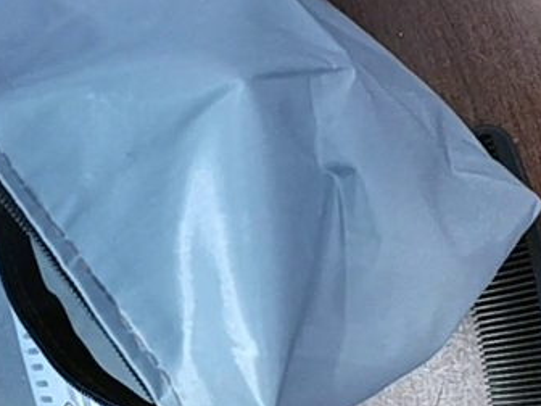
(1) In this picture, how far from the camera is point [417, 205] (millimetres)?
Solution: 104 mm.
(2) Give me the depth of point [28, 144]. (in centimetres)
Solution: 9.5 cm.
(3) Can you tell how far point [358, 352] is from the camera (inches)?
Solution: 3.7 in.
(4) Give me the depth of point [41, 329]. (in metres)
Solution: 0.130 m.
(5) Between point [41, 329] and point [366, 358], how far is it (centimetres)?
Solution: 8.4 cm.
